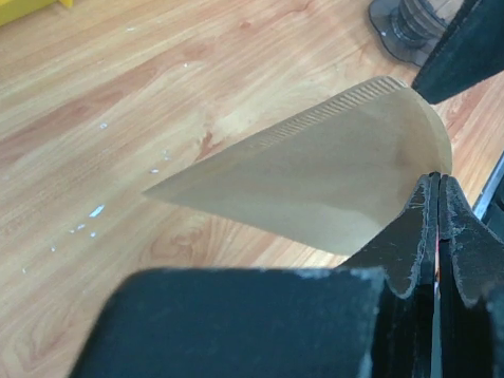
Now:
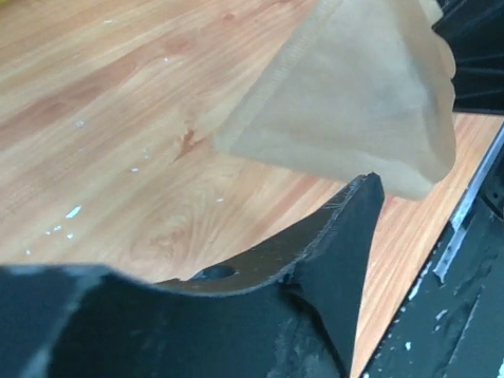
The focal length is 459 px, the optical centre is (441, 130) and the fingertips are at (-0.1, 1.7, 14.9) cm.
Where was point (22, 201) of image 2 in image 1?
[48, 199]
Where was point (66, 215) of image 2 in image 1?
[89, 214]
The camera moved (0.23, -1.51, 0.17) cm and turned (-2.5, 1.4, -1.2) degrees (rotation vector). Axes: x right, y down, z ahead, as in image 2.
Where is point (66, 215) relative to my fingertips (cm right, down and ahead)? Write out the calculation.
Match in image 1: (89, 214)
Lens distortion: small
Corrected for the turn = (89, 214) rotated by (2.5, -1.4, 1.2) degrees = (72, 187)
Disparity in y = 187 − 215 = -28 px
Pixels from centre = 187 − 130 = 57 px
Depth = (focal length × move down − pixels from centre × move ahead) / disparity = (459 × (-1.51) − 57 × 0.17) / (-28) = (-693.09 − 9.69) / (-28) = -702.78 / (-28) = 25.1 cm
Right of the camera ≈ -20.9 cm
Down from the camera ≈ 4.7 cm
From the fingertips = (right, down, depth) − fingertips = (-20.9, 4.7, 25.1) − (-0.1, 1.7, 14.9) = (-20.8, 3.0, 10.2) cm
Between the fingers? no
